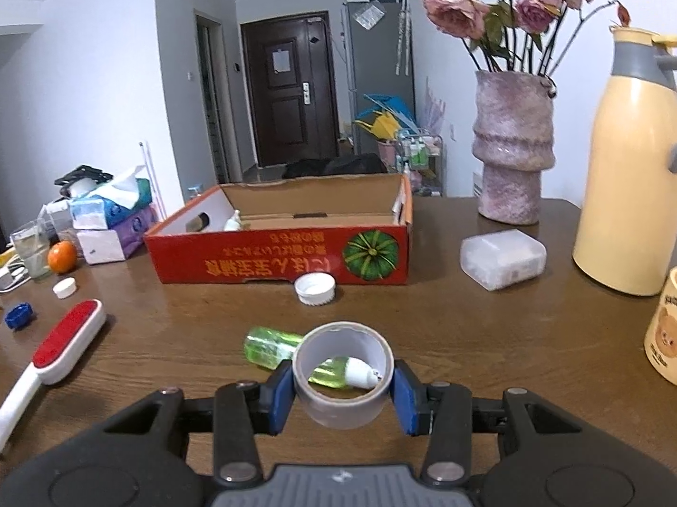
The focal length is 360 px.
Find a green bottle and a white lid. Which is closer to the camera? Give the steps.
Green bottle: at (266, 345), depth: about 27.5 cm
White lid: at (314, 287), depth: about 38.0 cm
Depths: 27.5 < 38.0
Answer: green bottle
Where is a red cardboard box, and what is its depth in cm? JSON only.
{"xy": [346, 228], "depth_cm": 36.4}
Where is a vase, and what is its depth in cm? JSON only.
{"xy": [515, 103], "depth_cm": 41.9}
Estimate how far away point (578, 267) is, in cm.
39.6
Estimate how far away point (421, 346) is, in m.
0.304
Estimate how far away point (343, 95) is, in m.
4.294
